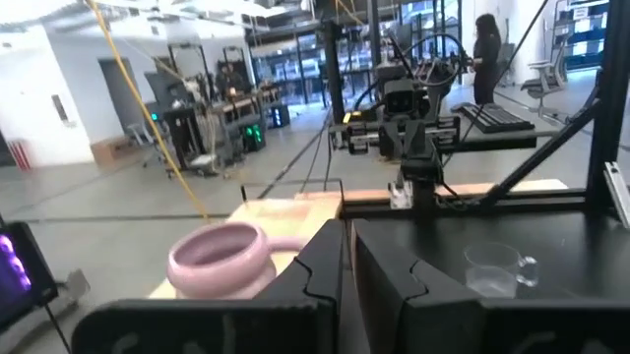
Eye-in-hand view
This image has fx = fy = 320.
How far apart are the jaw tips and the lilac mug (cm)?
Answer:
~16 cm
